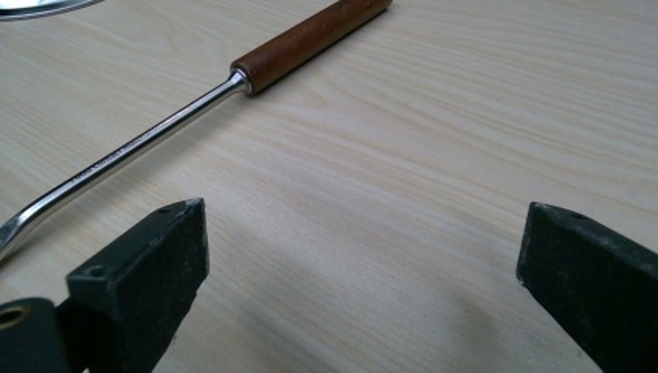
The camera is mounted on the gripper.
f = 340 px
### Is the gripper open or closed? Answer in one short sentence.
The gripper is open.

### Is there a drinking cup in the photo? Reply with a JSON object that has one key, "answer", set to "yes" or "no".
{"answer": "no"}

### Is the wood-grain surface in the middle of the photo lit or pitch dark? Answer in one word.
Lit

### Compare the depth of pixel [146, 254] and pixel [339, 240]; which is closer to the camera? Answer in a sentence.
In the comparison between pixel [146, 254] and pixel [339, 240], the closer to the camera is pixel [146, 254].

